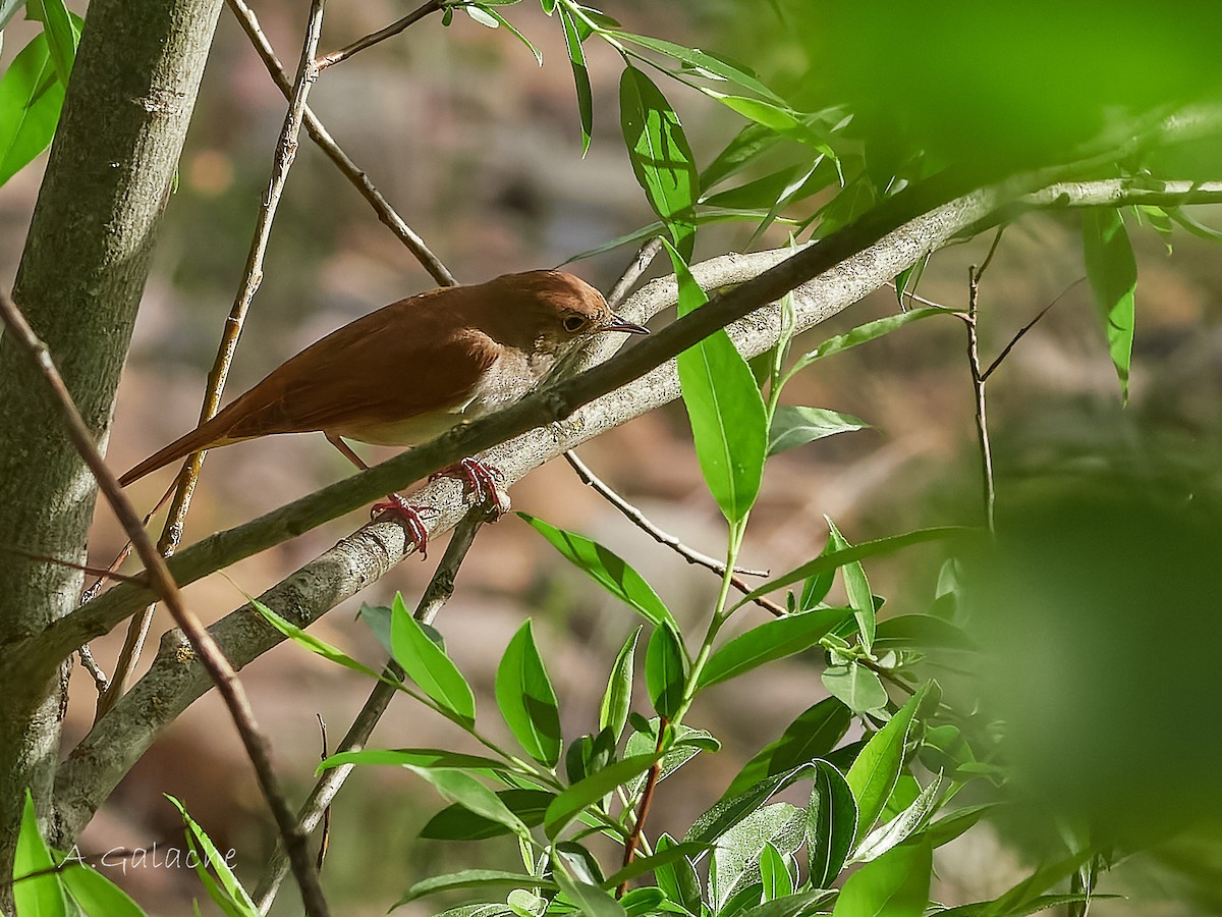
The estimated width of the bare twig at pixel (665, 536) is 0.003 metres.
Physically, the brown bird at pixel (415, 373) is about 0.158 metres in length.
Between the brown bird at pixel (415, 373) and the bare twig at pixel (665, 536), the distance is 0.102 metres.
